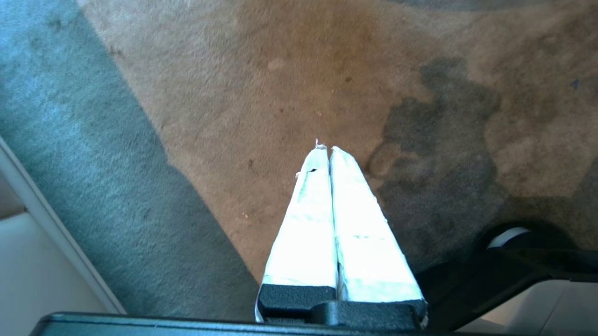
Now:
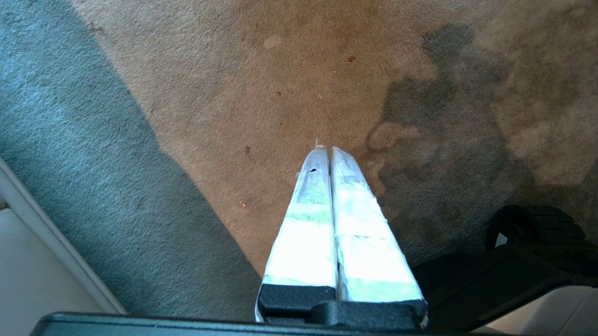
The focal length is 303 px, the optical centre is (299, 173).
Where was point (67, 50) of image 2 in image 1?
[87, 71]
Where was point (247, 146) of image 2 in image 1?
[251, 160]
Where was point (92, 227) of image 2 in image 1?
[99, 238]
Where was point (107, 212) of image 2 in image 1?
[114, 223]
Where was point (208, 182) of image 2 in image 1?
[212, 194]
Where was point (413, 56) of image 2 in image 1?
[404, 77]
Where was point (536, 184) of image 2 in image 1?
[524, 196]
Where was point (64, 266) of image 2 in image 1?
[75, 270]
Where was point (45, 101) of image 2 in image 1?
[63, 117]
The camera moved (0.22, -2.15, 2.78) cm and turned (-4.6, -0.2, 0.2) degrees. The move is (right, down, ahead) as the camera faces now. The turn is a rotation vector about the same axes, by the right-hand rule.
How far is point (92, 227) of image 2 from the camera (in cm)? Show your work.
Same point in image 1: (99, 238)
Lens distortion: small
Without the rotation = (99, 238) rotated by (4.6, 0.2, -0.2) degrees = (103, 213)
Disparity in y = 213 - 227 = -14 px
Pixels from centre = 213 - 173 = 40 px
Depth = (focal length * move down - pixels from centre * move ahead) / disparity = (303 * (-2.15) - 40 * 2.78) / (-14) = (-651.45 - 111.2) / (-14) = -762.65 / (-14) = 54.5 cm
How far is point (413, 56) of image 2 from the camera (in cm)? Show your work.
Same point in image 1: (404, 77)
Lens distortion: small
Without the rotation = (404, 77) rotated by (4.6, 0.2, -0.2) degrees = (408, 49)
Disparity in y = 49 - 56 = -7 px, too small to triangulate
Depth by eye: about 45.6 cm
